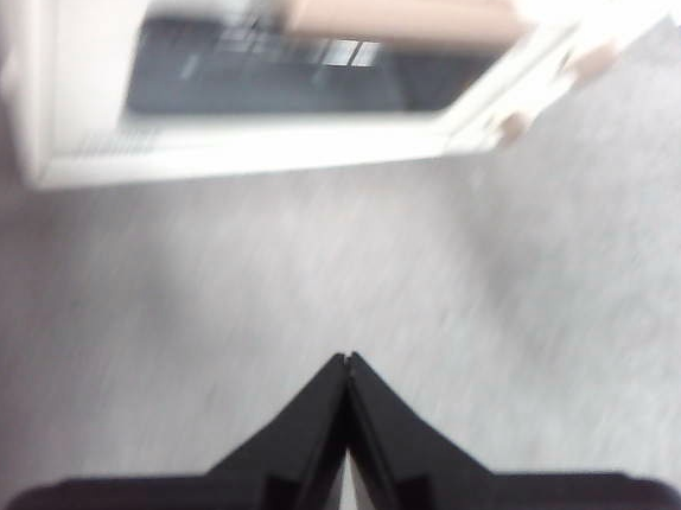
| 3D dist the surface at (515, 198) to the surface at (538, 369) (metres) | 0.161 |
| the surface at (515, 198)-to-surface at (585, 141) depth gap (metres) | 0.084 |
| the surface at (490, 249) camera range (metres) | 0.471 |
